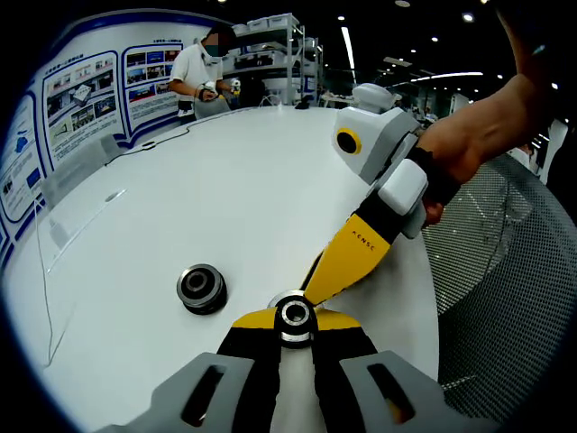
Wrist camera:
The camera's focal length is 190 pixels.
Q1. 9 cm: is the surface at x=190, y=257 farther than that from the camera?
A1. Yes

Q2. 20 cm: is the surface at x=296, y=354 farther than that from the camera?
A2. No

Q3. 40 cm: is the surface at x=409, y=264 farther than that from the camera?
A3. No

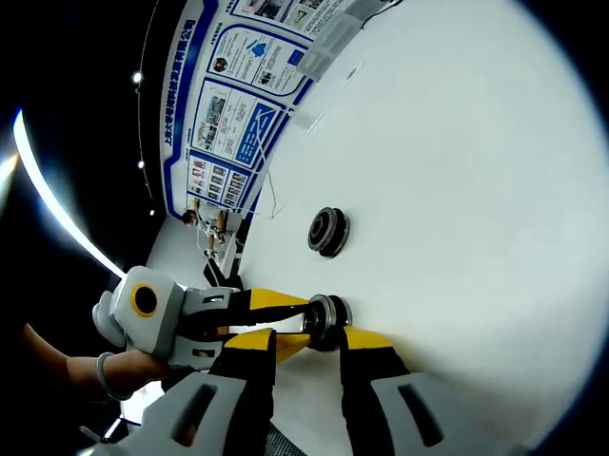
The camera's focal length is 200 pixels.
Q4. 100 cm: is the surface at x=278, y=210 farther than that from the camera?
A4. No

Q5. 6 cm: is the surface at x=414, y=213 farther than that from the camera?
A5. Yes

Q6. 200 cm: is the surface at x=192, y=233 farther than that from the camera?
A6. Yes

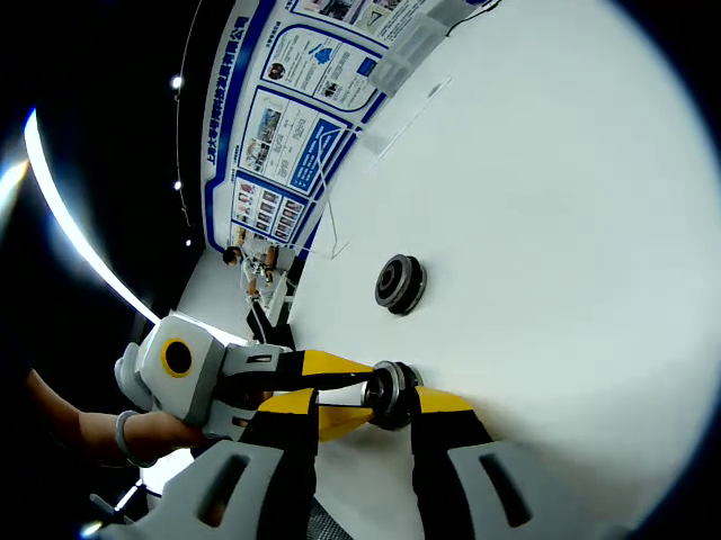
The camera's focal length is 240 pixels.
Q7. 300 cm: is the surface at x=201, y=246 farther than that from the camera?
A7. Yes

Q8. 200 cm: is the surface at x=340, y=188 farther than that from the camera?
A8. No

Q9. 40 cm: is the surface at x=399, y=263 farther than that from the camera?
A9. No

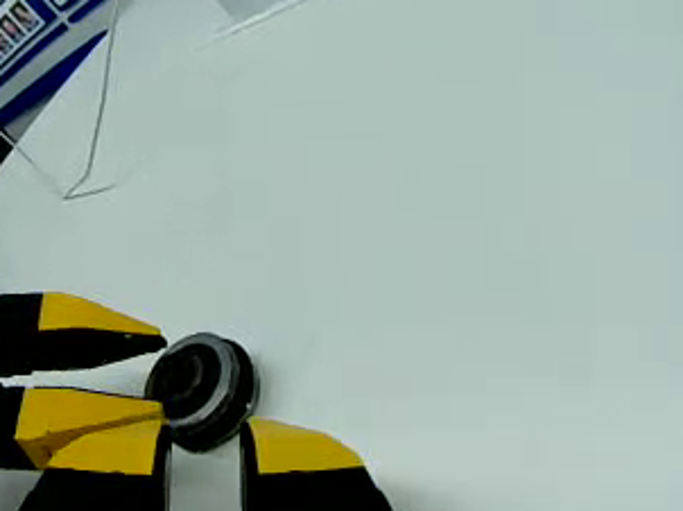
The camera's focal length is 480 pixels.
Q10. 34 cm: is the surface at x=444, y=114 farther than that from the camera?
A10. No

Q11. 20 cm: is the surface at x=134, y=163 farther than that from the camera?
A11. Yes

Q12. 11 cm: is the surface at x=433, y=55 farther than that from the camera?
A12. Yes

